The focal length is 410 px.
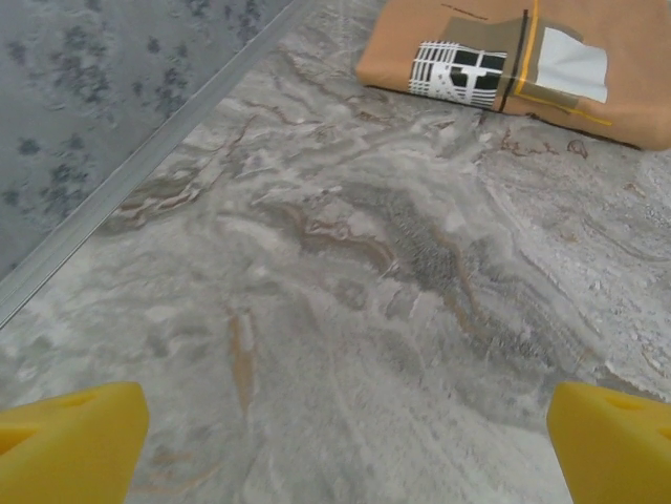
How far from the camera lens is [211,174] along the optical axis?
25.3 centimetres

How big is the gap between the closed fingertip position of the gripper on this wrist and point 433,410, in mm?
108

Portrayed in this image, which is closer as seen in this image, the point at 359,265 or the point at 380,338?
the point at 380,338

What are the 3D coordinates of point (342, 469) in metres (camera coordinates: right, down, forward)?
(0.001, 0.092, 0.173)

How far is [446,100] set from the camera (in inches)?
11.44

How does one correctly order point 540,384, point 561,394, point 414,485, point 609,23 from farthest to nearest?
point 609,23
point 540,384
point 414,485
point 561,394

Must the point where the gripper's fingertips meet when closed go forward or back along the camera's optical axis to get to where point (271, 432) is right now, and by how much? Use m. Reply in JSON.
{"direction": "forward", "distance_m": 0.088}

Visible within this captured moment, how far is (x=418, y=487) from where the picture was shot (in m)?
0.171

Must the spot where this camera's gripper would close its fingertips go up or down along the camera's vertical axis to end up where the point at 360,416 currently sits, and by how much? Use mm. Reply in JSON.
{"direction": "down", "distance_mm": 38}

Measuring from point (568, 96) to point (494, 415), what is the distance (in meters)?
0.190

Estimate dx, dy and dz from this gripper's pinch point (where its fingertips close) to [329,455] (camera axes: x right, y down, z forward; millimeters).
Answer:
(-6, 52, 83)

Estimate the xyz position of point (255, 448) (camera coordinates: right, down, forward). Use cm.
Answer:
(-3.7, 8.5, 17.7)

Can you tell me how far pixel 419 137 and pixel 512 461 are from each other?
0.636 ft

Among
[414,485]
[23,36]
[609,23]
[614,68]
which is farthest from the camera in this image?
[609,23]

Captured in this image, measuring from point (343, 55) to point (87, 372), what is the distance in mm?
271

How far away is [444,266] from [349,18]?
238 mm

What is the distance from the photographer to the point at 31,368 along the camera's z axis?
0.193 m

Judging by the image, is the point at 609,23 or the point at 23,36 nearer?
the point at 23,36

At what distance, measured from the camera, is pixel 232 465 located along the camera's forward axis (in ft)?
0.569

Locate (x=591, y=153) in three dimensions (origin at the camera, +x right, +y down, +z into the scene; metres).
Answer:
(0.165, -0.065, 0.268)

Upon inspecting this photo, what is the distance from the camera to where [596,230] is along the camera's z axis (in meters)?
0.237

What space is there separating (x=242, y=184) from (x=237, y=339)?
3.84 inches

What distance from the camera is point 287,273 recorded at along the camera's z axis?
8.67 inches

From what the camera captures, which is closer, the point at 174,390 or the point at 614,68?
the point at 174,390

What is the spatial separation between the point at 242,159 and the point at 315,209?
61 mm

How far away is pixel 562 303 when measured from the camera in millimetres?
214

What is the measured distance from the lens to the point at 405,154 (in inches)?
10.40
